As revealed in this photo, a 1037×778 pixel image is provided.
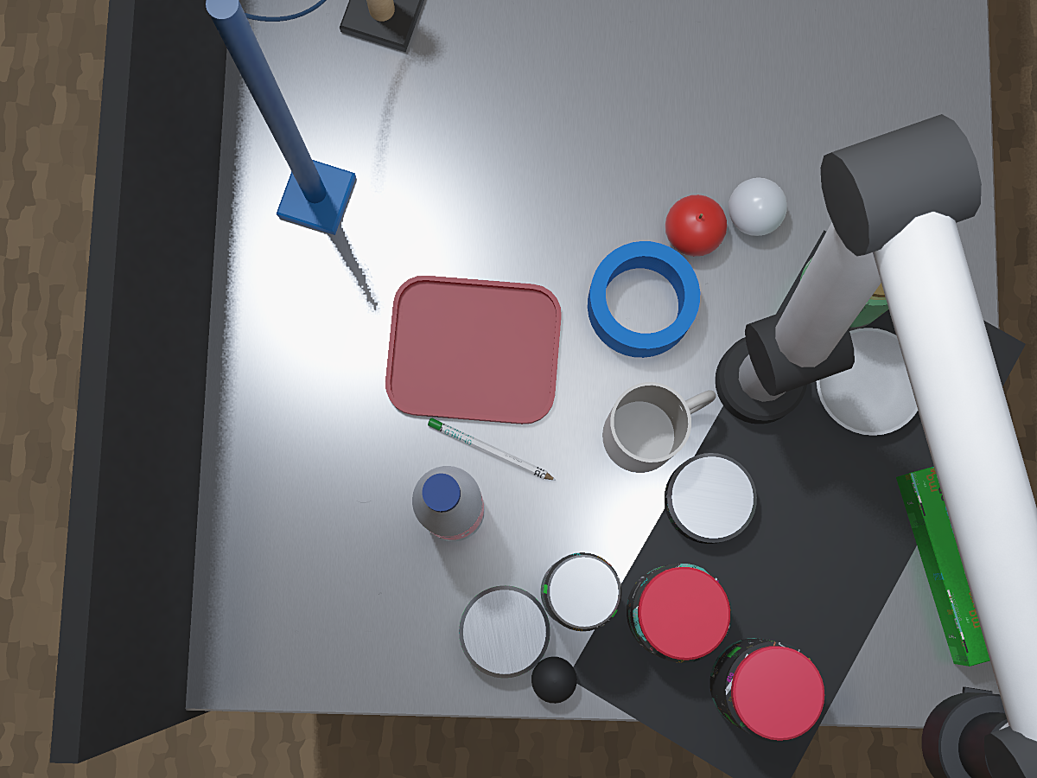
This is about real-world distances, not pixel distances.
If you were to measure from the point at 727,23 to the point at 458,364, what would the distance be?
0.450 m

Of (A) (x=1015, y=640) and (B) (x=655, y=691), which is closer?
(A) (x=1015, y=640)

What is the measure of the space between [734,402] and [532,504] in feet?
0.715

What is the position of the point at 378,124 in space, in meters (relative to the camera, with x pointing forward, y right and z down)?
(1.315, -0.143, -0.269)

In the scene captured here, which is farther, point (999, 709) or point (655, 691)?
point (655, 691)

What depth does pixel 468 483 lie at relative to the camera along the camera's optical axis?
110.2 centimetres

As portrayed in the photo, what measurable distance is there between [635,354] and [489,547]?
9.26 inches

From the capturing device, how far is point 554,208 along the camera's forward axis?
1.302 metres

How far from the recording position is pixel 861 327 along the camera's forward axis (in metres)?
1.269

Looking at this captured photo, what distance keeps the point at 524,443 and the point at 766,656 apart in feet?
1.021

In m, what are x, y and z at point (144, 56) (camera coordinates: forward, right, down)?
(1.040, -0.301, -0.267)

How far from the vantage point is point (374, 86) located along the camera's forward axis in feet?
4.333

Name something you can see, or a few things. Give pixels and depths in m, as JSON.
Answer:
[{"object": "tray", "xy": [473, 349], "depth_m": 1.276}, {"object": "jar", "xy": [582, 591], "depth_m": 1.092}]

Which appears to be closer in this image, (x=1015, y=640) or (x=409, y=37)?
(x=1015, y=640)

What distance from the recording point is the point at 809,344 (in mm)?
1005

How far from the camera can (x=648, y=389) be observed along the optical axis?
1192 mm

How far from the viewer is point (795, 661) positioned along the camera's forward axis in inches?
43.99

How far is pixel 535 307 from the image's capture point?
1283 millimetres
